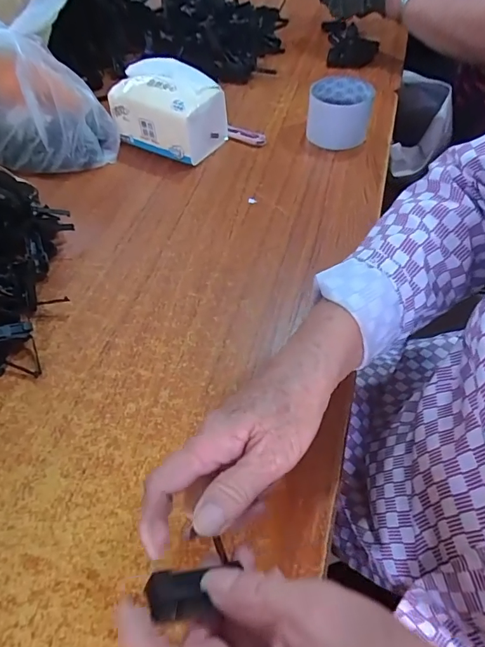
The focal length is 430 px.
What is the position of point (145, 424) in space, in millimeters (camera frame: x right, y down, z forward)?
(-81, 84, 355)

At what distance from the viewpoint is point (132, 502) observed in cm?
31.7

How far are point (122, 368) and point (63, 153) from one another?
325 mm

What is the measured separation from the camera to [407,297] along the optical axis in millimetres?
294

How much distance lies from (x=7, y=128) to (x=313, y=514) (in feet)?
1.916

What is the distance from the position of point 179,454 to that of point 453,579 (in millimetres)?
180

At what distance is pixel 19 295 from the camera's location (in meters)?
0.412

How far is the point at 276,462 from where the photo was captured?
234 mm

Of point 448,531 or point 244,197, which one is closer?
point 448,531

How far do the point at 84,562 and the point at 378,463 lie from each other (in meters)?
0.237

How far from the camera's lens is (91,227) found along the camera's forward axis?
0.499 m

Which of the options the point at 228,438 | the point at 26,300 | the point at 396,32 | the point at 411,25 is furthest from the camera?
the point at 396,32

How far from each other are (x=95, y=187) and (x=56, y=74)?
0.438ft

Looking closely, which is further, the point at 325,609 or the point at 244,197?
the point at 244,197

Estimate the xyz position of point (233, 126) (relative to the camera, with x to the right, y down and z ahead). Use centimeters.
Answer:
(-1.3, -28.4, 61.7)

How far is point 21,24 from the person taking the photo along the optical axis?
1.671 feet

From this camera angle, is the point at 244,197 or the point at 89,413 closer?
the point at 89,413

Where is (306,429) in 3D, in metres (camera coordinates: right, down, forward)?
(0.036, 0.060, 0.243)

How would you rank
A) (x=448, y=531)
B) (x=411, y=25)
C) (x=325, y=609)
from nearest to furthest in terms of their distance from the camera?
(x=325, y=609) < (x=448, y=531) < (x=411, y=25)

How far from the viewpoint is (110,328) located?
0.413 metres

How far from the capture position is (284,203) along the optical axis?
20.49 inches

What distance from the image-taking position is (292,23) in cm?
83.0

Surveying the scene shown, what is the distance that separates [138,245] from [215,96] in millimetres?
227
